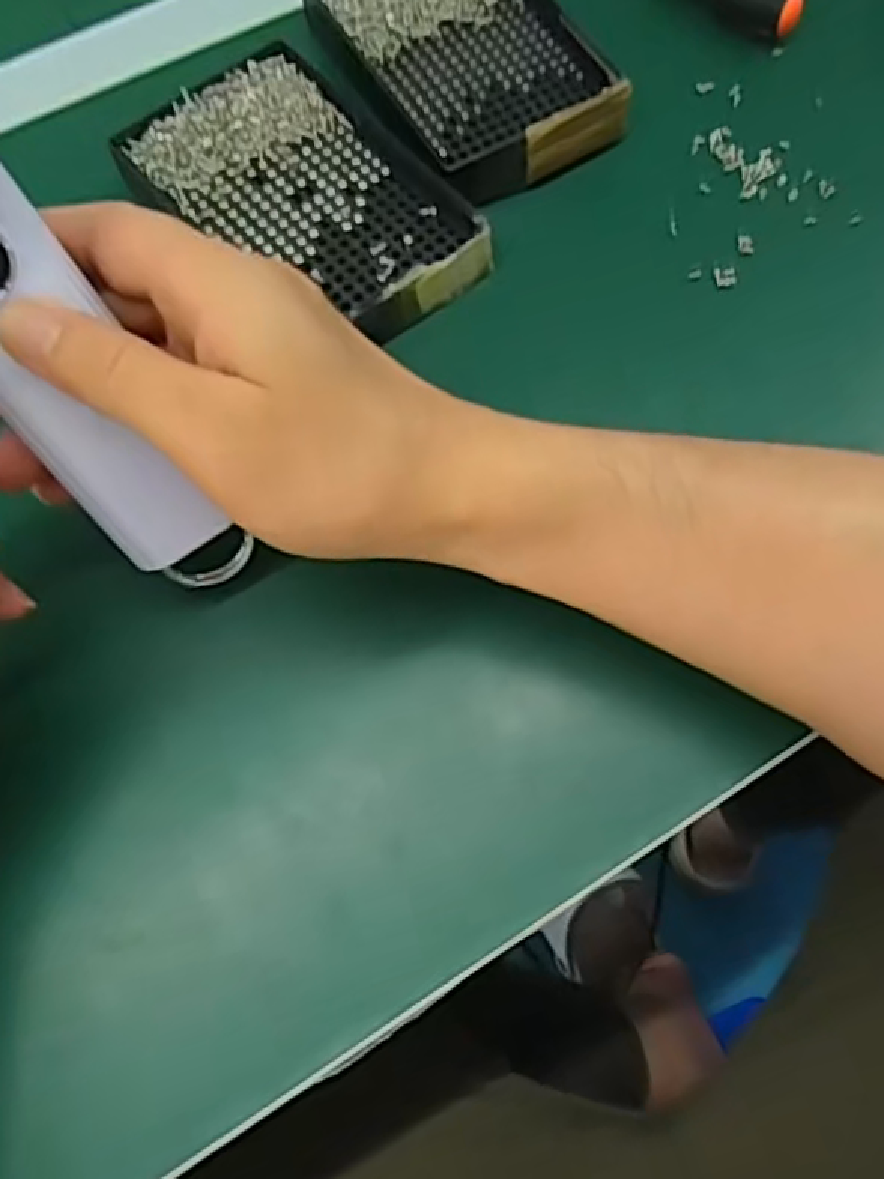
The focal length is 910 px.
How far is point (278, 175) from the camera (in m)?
0.357
